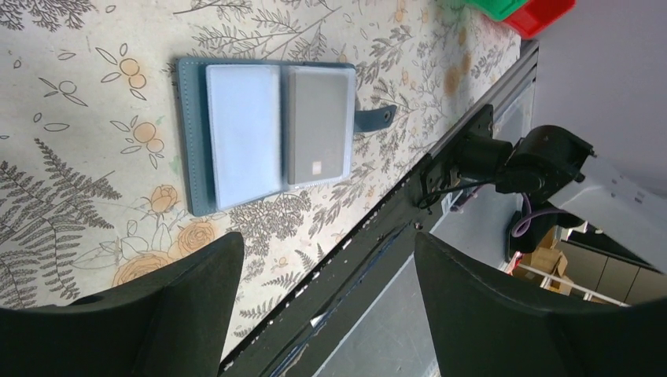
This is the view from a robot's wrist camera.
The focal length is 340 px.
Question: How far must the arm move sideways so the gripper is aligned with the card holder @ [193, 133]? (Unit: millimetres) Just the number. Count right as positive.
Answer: -87

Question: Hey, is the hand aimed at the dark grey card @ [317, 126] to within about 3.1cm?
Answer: Nope

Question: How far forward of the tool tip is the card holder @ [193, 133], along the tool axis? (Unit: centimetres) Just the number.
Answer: 8.2

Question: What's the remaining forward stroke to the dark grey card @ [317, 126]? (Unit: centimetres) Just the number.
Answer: 13.3

